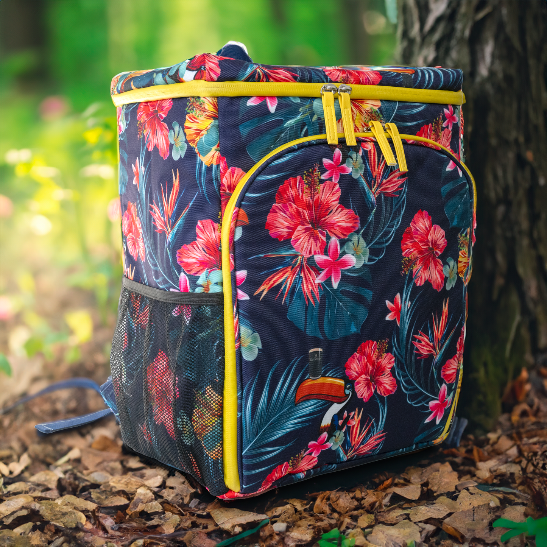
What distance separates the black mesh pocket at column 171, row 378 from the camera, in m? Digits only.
0.745
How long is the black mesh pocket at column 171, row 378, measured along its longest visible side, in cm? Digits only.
19.5
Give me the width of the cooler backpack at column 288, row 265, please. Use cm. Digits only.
31.3
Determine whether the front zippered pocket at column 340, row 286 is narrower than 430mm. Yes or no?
Yes.
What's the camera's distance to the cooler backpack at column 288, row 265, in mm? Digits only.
725
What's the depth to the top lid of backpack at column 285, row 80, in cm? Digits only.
71.5
